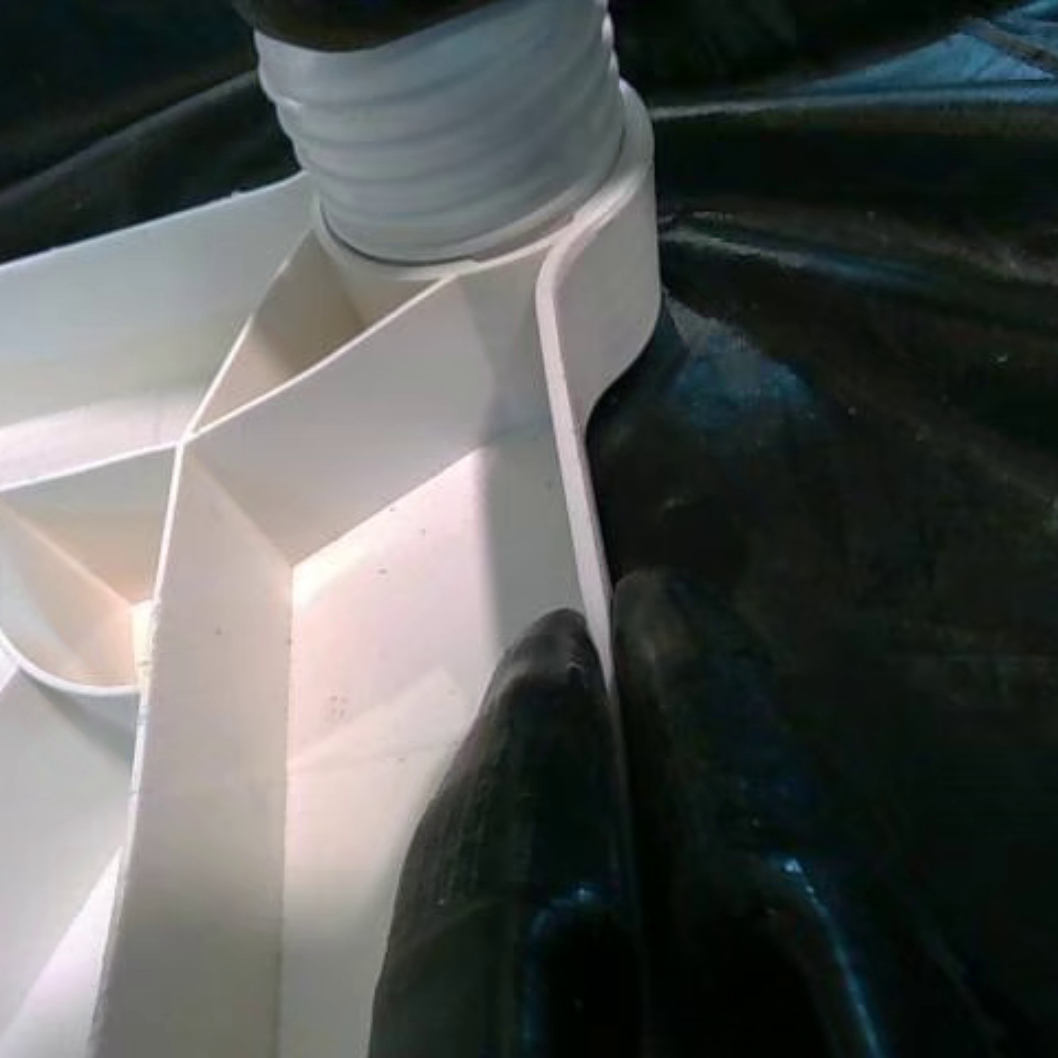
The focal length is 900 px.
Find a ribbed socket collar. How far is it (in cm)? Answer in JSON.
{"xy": [448, 122], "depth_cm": 12.1}
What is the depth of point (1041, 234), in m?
0.155
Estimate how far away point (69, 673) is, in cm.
13.8
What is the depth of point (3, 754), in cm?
12.4
